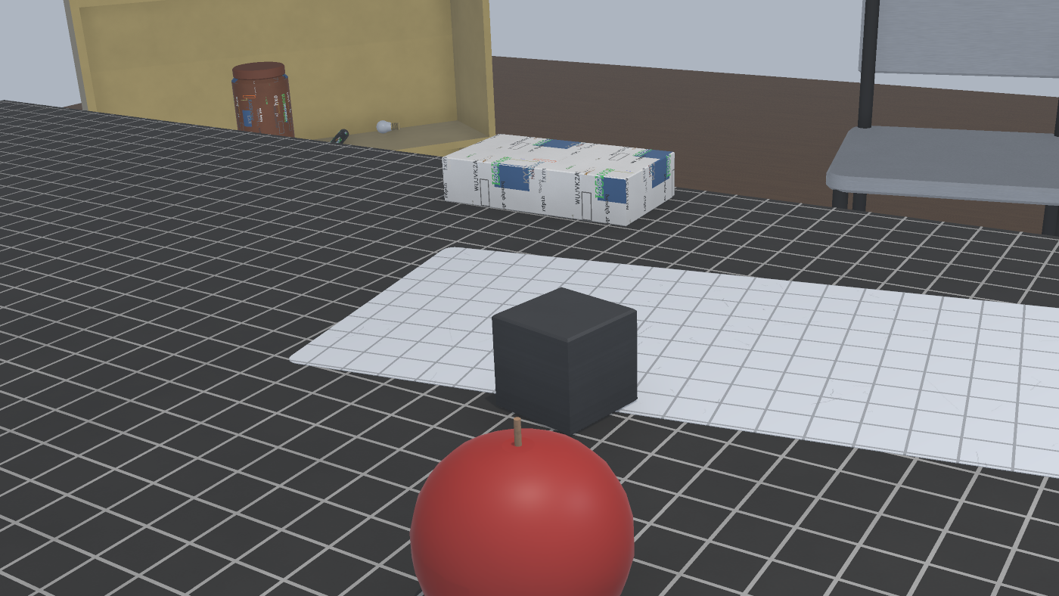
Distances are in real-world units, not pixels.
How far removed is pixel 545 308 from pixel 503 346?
1.13 inches

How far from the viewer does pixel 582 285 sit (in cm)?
76.0

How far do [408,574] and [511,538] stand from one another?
9.9 centimetres

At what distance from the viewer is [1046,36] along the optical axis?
228.9 cm

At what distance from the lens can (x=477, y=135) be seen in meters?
2.03

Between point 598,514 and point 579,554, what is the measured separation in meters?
0.01

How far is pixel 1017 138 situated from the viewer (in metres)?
2.34

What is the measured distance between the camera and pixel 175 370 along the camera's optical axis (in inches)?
25.99

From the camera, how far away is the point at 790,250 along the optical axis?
808 millimetres

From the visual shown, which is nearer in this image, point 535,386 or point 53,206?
point 535,386

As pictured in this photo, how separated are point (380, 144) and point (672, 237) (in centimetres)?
121.7

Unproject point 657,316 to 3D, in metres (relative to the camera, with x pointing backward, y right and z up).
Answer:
(-0.706, 0.077, -0.011)

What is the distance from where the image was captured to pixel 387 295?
2.482 ft

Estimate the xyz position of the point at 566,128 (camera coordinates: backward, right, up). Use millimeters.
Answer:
(-4563, 142, 655)

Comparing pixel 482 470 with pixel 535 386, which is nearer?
pixel 482 470

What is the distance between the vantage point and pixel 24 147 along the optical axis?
1185mm
